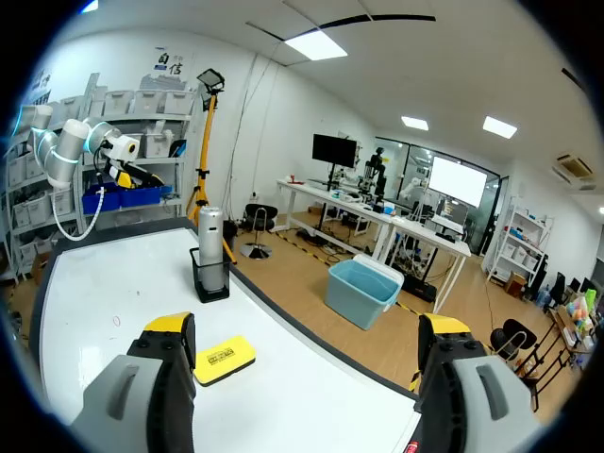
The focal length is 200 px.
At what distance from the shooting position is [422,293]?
1.873 meters

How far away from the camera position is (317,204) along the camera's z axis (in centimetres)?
442.8

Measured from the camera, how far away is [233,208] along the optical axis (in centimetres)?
285.3

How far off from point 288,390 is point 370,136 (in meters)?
6.087

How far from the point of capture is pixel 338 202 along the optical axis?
2039 mm

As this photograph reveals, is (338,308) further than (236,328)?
Yes

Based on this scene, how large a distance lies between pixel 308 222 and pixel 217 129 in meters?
2.246

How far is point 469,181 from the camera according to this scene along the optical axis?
1435mm

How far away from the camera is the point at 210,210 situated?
33.3 cm

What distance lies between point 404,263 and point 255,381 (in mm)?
2766

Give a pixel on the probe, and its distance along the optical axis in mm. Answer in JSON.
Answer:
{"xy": [209, 238], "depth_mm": 339}

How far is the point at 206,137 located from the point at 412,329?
8.620 ft

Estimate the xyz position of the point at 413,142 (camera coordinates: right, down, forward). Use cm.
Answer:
(309.7, -255.4, 476.5)

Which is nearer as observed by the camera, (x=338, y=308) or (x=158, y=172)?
(x=338, y=308)

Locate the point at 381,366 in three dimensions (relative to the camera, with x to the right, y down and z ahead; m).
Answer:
(0.504, 0.914, 1.044)

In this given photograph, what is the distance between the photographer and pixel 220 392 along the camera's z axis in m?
0.201

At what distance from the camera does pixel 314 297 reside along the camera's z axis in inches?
66.07

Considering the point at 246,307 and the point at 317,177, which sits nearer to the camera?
the point at 246,307
